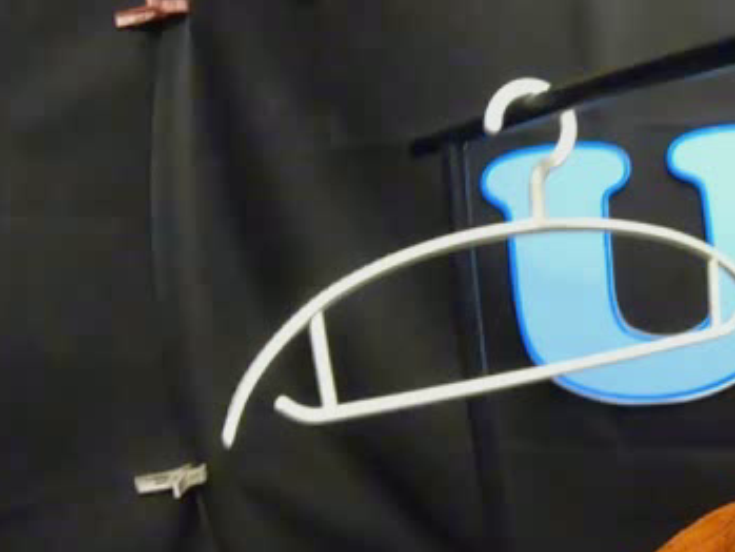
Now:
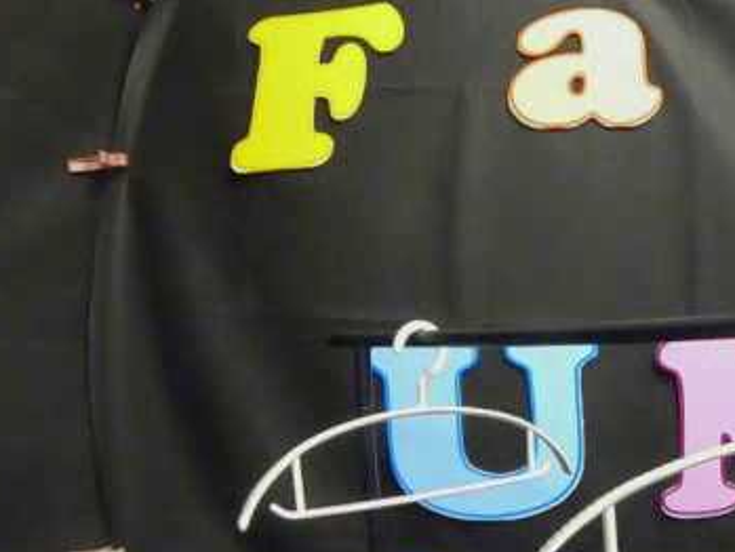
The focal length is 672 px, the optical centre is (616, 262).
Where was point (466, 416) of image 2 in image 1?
[617, 238]
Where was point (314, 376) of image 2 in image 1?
[419, 219]
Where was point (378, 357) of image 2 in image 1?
[492, 176]
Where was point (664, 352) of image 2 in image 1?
out of view
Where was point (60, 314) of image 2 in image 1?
[112, 185]
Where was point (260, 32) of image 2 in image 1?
out of view
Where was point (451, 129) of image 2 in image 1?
out of view
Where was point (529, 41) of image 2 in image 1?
out of view
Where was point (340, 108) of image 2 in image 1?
out of view
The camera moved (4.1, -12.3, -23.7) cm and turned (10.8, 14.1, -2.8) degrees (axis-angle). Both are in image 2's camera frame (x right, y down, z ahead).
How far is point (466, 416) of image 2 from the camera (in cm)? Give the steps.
Same point in image 1: (617, 238)
Lens distortion: too large to triangulate
Estimated depth ~ 87.7 cm
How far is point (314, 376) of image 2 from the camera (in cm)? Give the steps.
Same point in image 1: (419, 219)
Lens distortion: too large to triangulate
Estimated depth ~ 88.7 cm
